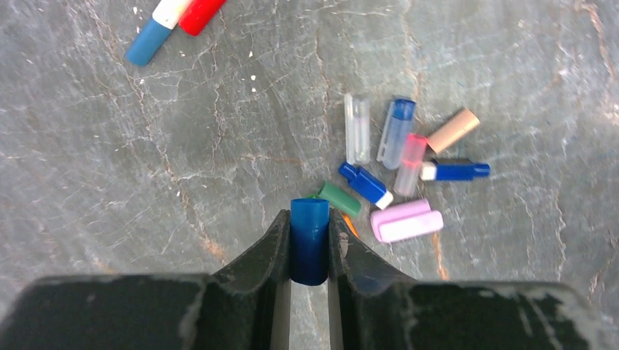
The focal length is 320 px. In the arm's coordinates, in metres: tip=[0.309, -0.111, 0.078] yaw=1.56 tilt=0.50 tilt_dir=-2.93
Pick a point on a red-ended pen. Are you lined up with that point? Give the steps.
Red-ended pen: at (192, 20)
Where the gripper would land: (323, 164)
Offset right in the picture ≈ -0.073 m
Offset up in the picture ≈ 0.087 m
Picture right, in the arm's axes = (cos(yaw), sin(yaw)) = (cos(1.56), sin(1.56)) = (0.011, 1.000)
Picture up, in the arm's axes = (-sin(yaw), cos(yaw)) = (-1.000, 0.011)
Move = offset right * picture right + offset up * picture up = -0.073 * (0.011, 1.000) + 0.087 * (-1.000, 0.011) = (-0.088, -0.072) m
New position = tip + move = (0.309, -0.111) + (-0.088, -0.072) = (0.221, -0.183) m
Distance to move = sqrt((-0.088)^2 + (-0.072)^2) = 0.114 m
Lined up (within 0.02 m)? 0.114 >= 0.02, so no
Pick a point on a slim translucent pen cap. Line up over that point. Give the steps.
Slim translucent pen cap: at (355, 105)
Where the gripper would land: (323, 164)
Offset right in the picture ≈ 0.020 m
Offset up in the picture ≈ 0.041 m
Picture right, in the arm's axes = (cos(yaw), sin(yaw)) = (cos(1.56), sin(1.56)) = (0.011, 1.000)
Picture up, in the arm's axes = (-sin(yaw), cos(yaw)) = (-1.000, 0.011)
Move = offset right * picture right + offset up * picture up = 0.020 * (0.011, 1.000) + 0.041 * (-1.000, 0.011) = (-0.041, 0.020) m
New position = tip + move = (0.309, -0.111) + (-0.041, 0.020) = (0.268, -0.091) m
Distance to move = sqrt((-0.041)^2 + 0.020^2) = 0.046 m
Lined up already (within 0.02 m)? 0.046 >= 0.02, so no
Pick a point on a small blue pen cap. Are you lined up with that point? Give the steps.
Small blue pen cap: at (153, 34)
Where the gripper would land: (323, 164)
Offset right in the picture ≈ -0.098 m
Offset up in the picture ≈ 0.080 m
Picture right, in the arm's axes = (cos(yaw), sin(yaw)) = (cos(1.56), sin(1.56)) = (0.011, 1.000)
Picture up, in the arm's axes = (-sin(yaw), cos(yaw)) = (-1.000, 0.011)
Move = offset right * picture right + offset up * picture up = -0.098 * (0.011, 1.000) + 0.080 * (-1.000, 0.011) = (-0.081, -0.097) m
New position = tip + move = (0.309, -0.111) + (-0.081, -0.097) = (0.228, -0.208) m
Distance to move = sqrt((-0.081)^2 + (-0.097)^2) = 0.126 m
Lined up (within 0.02 m)? 0.126 >= 0.02, so no
